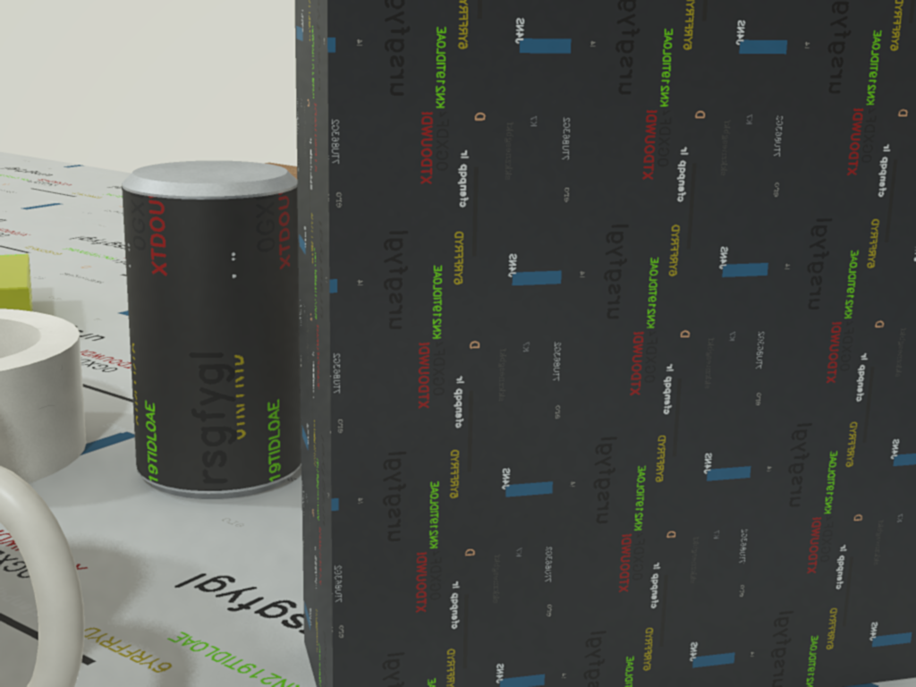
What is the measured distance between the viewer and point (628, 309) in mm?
332

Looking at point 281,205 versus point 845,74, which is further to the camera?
point 281,205

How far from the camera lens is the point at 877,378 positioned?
35.5 centimetres

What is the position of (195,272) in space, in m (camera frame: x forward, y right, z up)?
(0.477, -0.095, 0.026)

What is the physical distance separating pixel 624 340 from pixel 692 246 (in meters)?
0.029

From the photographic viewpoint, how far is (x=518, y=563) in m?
0.344

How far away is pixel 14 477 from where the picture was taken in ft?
0.959

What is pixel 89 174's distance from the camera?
1.260 m

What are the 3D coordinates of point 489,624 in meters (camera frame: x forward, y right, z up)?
(0.347, 0.008, -0.074)

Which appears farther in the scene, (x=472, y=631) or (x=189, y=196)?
(x=189, y=196)

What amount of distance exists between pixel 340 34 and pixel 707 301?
0.377 ft

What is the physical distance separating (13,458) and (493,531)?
0.249 meters

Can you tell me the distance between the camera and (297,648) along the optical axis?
0.397 metres

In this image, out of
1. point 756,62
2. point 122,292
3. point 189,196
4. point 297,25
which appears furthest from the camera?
point 122,292

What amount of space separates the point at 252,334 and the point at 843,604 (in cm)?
23.3

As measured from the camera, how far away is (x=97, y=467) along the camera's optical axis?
1.758 feet

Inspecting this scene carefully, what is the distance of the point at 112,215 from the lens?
106.4 cm

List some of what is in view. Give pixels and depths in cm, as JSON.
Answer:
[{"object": "can", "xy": [214, 326], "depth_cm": 48.3}]
